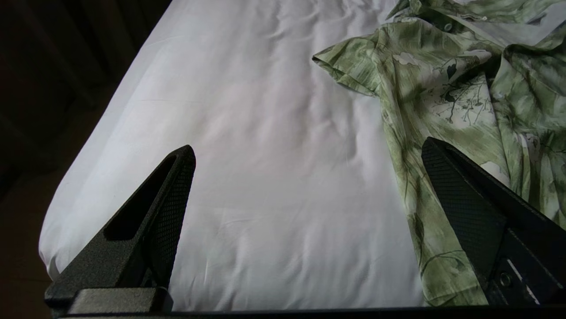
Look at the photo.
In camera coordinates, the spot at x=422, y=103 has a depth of 39.9 cm.
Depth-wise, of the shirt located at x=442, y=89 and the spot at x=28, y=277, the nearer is the shirt located at x=442, y=89.
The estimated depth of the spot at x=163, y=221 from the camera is 9.6 cm.
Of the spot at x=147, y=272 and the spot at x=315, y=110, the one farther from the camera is the spot at x=315, y=110.
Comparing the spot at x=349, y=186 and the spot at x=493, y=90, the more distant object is the spot at x=493, y=90.
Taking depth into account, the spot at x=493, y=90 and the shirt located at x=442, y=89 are 8.2 cm apart.
